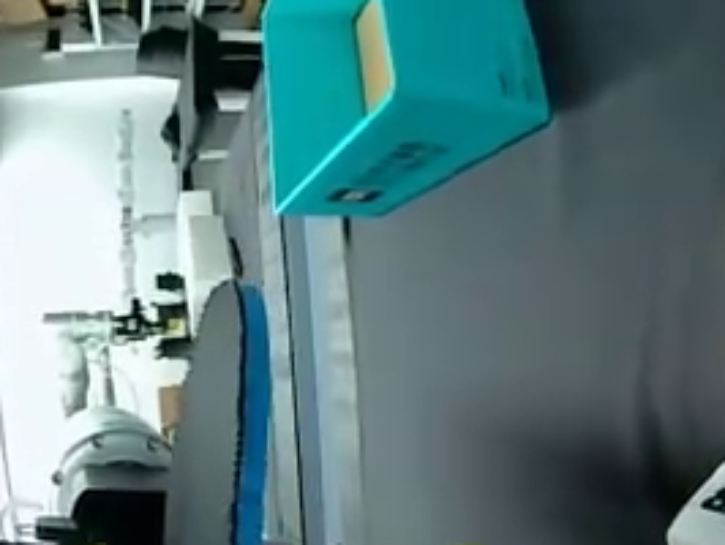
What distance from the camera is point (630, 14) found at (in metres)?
0.336

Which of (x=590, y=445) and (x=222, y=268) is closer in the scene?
(x=590, y=445)

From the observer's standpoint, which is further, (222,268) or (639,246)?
(222,268)

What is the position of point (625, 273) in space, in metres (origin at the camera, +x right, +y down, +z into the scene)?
(0.181, -0.004, 0.366)

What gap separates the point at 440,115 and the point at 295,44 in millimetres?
406

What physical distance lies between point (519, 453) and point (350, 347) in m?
0.439

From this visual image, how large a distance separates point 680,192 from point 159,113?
481.1 cm

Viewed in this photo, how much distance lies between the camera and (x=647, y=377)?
0.345m

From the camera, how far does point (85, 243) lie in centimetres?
427.3

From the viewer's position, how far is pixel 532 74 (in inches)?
16.77

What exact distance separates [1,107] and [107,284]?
6.430 feet

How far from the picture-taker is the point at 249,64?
383.2cm

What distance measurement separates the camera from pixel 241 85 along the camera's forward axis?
3.916 m

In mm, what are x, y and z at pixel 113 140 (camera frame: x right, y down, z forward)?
(-2046, -1164, 4415)

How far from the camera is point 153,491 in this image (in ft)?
0.783

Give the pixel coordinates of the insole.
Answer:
[216, 497]

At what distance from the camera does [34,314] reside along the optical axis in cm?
410.3

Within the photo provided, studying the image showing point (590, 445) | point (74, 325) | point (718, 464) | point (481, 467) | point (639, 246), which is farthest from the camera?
point (74, 325)
